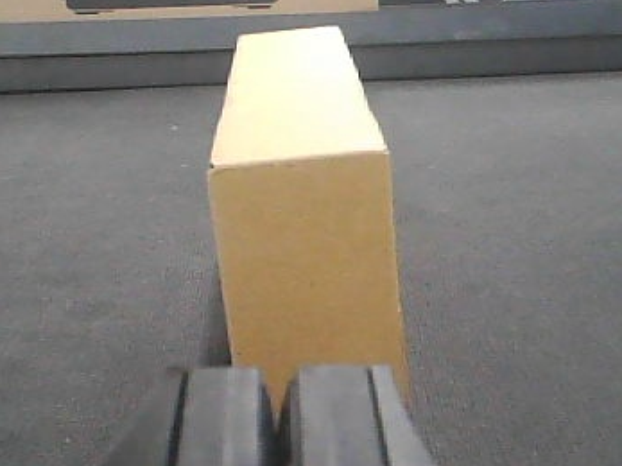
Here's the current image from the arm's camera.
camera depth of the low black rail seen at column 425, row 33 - 0.977m
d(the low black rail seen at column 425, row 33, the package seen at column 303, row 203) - 0.750m
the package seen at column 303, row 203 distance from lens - 0.269m
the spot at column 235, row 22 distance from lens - 0.962m
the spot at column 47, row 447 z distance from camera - 0.379m
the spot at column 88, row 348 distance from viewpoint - 0.454m
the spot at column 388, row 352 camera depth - 0.309m
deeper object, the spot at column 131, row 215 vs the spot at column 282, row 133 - the spot at column 131, row 215
